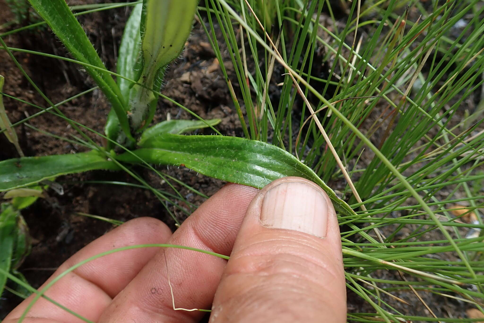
From this photo, how wide is the broad green leaf near (229, 160)? Answer in mm. No need to be exact. -> Around 11 millimetres, I'd say.
Estimate the physical length of the broad green leaf near (229, 160) from the picture. Answer in mm. No need to be exact. -> close to 58 millimetres
What's the depth to the broad green leaf near (229, 160)? Answer in mm. No need to be exact. -> The broad green leaf near (229, 160) sits about 85 millimetres away.
